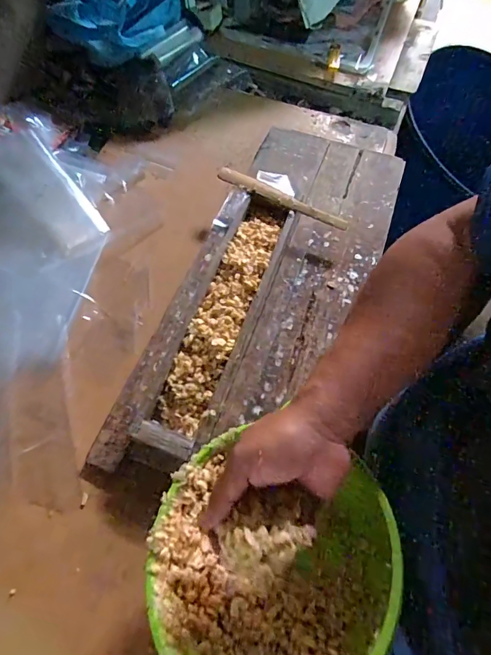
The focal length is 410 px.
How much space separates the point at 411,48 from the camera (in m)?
0.903

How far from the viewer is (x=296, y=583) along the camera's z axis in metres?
0.428

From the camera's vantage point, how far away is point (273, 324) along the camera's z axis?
0.602 metres

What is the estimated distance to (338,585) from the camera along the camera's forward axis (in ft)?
1.387

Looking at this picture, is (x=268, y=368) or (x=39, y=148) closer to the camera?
(x=268, y=368)

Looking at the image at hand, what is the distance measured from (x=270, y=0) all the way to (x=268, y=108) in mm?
300

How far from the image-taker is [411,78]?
2.812ft

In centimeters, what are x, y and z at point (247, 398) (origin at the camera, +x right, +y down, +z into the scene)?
(0.3, 8.2, 55.8)

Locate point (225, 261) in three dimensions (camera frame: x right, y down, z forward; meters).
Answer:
(-0.030, -0.102, 0.593)

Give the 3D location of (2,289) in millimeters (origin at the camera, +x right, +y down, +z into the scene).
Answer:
(-346, -61, 587)

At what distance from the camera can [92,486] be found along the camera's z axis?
53.0cm

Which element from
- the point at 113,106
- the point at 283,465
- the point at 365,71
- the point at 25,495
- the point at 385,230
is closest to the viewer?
the point at 283,465

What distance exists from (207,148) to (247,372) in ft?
1.439

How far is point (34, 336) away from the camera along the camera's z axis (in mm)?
578

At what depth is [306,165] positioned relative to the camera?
0.717 metres

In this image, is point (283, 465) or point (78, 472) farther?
point (78, 472)

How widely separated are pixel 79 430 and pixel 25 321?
0.171m

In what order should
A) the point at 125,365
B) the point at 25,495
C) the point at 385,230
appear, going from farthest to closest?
the point at 385,230 > the point at 125,365 > the point at 25,495

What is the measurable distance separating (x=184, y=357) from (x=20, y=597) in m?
0.289

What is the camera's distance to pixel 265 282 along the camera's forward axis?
584mm

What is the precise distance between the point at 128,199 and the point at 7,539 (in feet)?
1.615

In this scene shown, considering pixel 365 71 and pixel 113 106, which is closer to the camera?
pixel 113 106

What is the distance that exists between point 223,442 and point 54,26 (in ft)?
2.454
